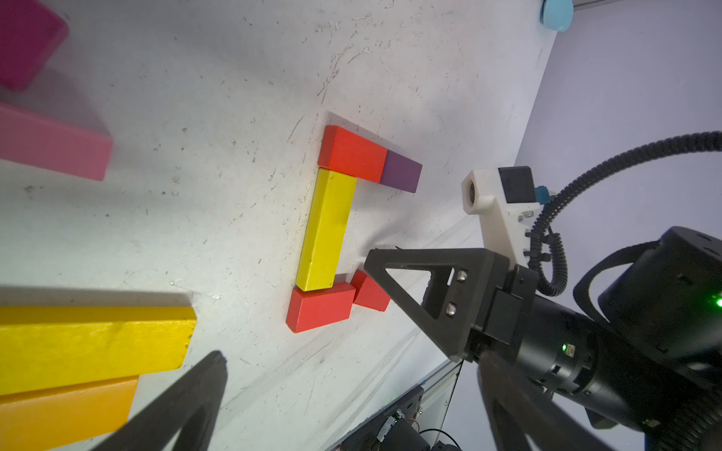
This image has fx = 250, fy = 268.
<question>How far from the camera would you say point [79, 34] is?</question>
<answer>The camera is 3.9 in from point [79, 34].</answer>
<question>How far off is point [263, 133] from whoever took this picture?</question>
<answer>The depth is 6.2 in.</answer>
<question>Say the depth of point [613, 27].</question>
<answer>Point [613, 27] sits about 18.2 in away.</answer>
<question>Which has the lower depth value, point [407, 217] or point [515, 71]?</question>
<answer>Point [407, 217].</answer>
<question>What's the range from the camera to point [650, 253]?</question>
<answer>5.9 in from the camera.</answer>
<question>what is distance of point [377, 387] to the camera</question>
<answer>Its depth is about 14.1 in.</answer>
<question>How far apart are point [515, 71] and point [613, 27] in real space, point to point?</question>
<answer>Approximately 10.2 in.</answer>
